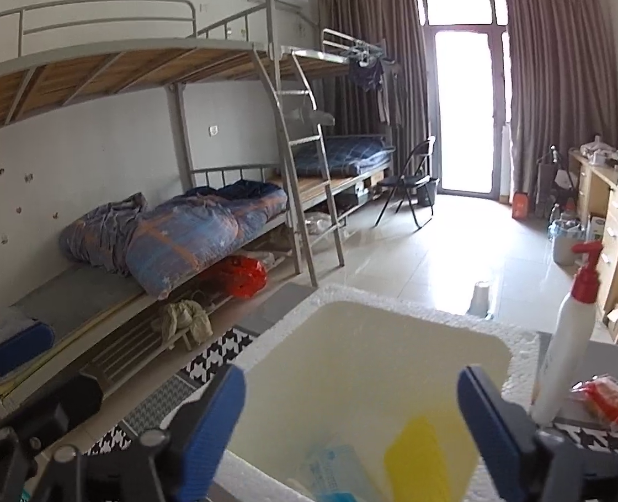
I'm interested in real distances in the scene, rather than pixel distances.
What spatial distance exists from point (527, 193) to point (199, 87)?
311.2cm

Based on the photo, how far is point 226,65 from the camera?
6.377 ft

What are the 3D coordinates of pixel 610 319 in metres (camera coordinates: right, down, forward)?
(1.483, 0.310, 1.155)

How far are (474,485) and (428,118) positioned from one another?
366.3cm

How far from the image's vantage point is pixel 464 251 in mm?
2259

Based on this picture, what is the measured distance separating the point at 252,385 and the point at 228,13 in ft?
10.742

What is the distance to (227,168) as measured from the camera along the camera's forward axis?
2.277m

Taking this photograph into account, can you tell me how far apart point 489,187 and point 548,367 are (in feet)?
11.757

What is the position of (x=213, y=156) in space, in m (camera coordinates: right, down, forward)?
(-0.808, -0.787, 2.681)

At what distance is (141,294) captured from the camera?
1.292m

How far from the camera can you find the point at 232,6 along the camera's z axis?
97.13 inches

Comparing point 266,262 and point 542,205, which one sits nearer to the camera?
point 266,262

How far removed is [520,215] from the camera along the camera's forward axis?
2.710 metres

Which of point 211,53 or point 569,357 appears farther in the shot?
point 211,53

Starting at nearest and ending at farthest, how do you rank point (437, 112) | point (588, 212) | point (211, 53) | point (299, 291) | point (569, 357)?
point (569, 357)
point (299, 291)
point (211, 53)
point (588, 212)
point (437, 112)

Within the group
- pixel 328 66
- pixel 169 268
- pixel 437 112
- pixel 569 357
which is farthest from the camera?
pixel 437 112

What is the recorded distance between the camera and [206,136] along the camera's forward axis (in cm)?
257.7

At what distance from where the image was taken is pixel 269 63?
5.894ft

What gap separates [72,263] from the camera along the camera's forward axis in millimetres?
1757

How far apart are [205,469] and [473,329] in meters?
0.181

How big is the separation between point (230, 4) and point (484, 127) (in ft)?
9.258

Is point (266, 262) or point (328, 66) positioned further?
point (328, 66)

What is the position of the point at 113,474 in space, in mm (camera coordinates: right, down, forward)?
(-49, 50, 57)
